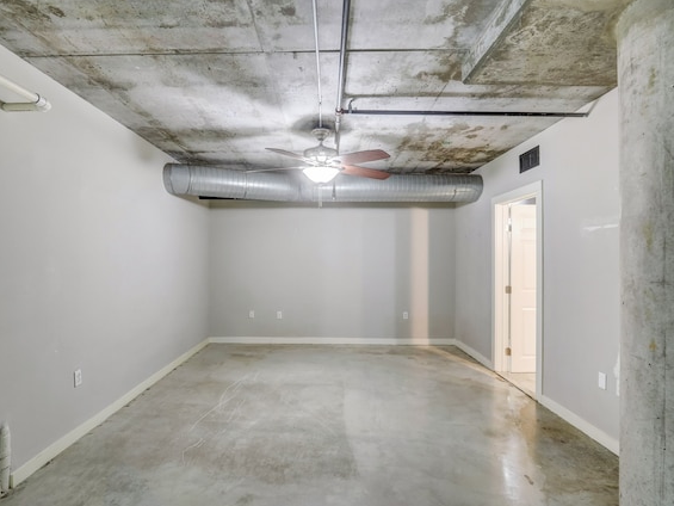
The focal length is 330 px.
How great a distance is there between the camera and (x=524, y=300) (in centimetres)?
386

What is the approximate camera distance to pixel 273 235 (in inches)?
203

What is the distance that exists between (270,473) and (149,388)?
196 cm

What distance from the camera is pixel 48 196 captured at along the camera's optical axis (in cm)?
216

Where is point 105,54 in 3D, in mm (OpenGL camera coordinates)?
(-1339, 1148, -1903)

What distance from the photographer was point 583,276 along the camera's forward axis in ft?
8.59

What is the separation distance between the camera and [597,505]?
6.06 ft

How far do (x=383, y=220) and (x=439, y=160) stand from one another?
1.34 meters

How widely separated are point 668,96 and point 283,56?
1.75 m

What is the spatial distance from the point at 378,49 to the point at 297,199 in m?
2.71

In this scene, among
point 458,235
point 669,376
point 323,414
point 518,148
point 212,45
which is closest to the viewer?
point 669,376

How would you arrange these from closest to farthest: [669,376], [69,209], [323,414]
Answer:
[669,376] < [69,209] < [323,414]

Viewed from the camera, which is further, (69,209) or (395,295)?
(395,295)

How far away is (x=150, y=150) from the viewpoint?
344cm

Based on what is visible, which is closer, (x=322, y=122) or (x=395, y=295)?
(x=322, y=122)

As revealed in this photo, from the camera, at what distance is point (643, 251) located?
1245 mm

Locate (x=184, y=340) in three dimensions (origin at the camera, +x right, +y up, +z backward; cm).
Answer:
(-197, -113, -426)

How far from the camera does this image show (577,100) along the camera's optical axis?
97.1 inches

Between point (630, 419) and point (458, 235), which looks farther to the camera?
point (458, 235)

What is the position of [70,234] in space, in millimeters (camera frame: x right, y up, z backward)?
(-1910, 132, -2355)

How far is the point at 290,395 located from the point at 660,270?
9.54 feet

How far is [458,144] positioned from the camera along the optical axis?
352 centimetres

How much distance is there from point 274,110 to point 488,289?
3171 mm
